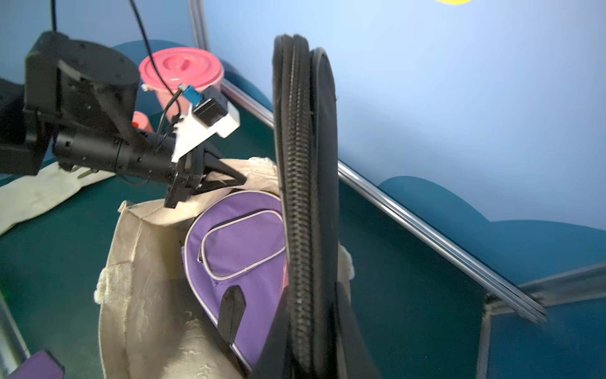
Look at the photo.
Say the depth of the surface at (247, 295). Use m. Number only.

0.337

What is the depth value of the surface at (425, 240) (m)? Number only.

0.577

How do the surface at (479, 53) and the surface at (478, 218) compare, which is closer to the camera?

surface at (479, 53)

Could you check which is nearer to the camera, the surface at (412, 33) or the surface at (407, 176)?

surface at (412, 33)

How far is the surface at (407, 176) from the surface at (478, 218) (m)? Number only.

0.177

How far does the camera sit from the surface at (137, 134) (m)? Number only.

0.243

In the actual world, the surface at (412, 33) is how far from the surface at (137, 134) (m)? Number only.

0.485

